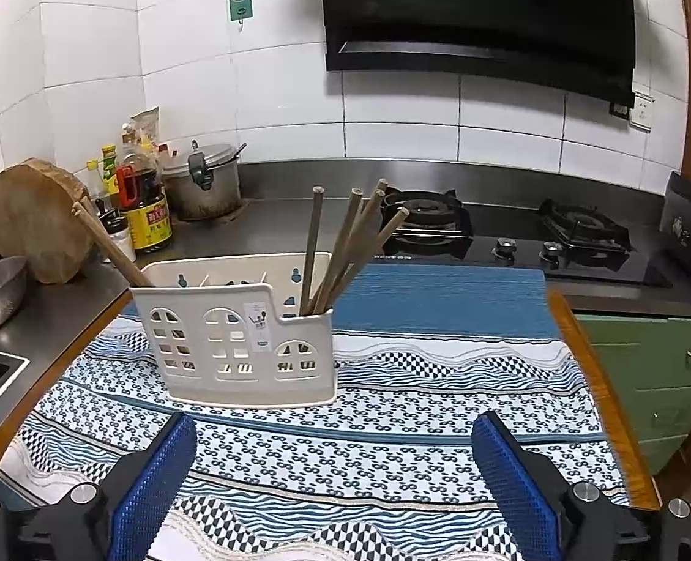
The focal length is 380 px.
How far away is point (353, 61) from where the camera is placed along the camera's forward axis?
880mm

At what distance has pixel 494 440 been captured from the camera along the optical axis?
0.087 metres

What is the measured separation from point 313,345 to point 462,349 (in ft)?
0.670

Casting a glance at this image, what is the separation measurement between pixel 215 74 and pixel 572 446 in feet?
3.994

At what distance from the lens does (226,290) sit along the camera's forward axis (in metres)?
0.304

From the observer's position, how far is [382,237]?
0.918 ft

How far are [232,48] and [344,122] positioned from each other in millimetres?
417

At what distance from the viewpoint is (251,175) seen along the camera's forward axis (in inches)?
43.56

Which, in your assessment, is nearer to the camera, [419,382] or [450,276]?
[419,382]

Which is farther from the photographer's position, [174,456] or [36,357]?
[36,357]

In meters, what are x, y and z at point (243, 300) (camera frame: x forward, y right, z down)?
(0.312, -0.086, 0.016)

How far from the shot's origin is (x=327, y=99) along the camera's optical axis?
995 millimetres

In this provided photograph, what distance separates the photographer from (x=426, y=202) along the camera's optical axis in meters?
0.869

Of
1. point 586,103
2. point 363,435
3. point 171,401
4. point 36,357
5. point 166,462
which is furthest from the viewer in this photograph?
point 586,103

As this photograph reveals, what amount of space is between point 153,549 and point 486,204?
1101mm

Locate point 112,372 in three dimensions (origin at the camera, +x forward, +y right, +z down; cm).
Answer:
(40.7, -29.8, 11.2)

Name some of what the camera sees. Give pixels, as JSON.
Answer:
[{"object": "green cabinet", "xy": [663, 369]}]

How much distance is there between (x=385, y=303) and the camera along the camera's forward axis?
533 mm
